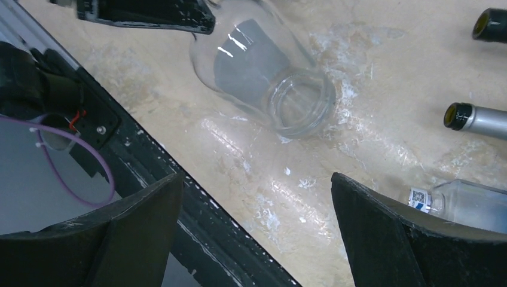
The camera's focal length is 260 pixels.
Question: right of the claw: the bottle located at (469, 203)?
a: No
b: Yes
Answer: b: Yes

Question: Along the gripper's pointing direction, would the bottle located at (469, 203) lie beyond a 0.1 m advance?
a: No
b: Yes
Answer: a: No

